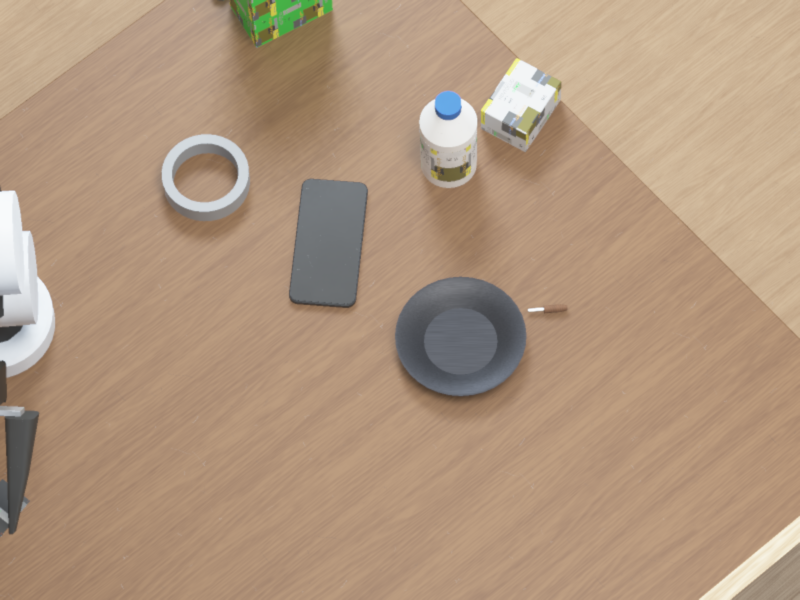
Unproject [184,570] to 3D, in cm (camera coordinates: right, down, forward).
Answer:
(-23.3, 29.2, 365.1)

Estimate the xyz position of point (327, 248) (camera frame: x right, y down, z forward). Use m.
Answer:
(-0.082, -0.058, 3.806)

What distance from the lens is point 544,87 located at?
3849 millimetres

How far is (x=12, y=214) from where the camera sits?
3.284 metres

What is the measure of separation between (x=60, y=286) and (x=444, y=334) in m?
0.436

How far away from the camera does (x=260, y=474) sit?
12.131 ft

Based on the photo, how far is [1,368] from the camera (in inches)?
131.88

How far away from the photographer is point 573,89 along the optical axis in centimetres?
489.5

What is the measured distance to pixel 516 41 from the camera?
4932 mm

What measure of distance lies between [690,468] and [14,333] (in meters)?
0.758

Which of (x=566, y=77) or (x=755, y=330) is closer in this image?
(x=755, y=330)

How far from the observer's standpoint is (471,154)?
3.800 m

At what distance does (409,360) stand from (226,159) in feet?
1.100

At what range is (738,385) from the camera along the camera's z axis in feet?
12.248

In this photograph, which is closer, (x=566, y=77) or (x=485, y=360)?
(x=485, y=360)

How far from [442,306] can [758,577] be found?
1.931 ft
